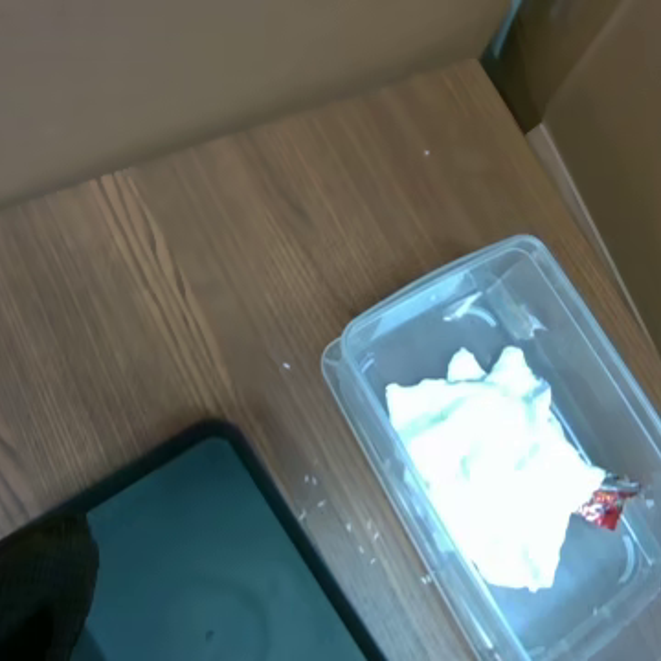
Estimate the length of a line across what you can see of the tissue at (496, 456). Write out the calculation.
Real span ≈ 17.1 cm
Opposite edges: (447, 377), (559, 556)
Apparent span = √((559 − 447)² + (556 − 377)²) = 211 px
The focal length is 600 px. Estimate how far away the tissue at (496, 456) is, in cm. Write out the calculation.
Depth = focal length × real span / apparent span = 600 × 17.1 / 211 = 48.6 cm
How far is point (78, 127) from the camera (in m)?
0.45
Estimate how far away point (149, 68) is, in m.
0.43
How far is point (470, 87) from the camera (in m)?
0.64
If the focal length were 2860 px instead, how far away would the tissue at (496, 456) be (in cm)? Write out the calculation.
Depth = focal length × real span / apparent span = 2860 × 17.1 / 211 = 231.8 cm
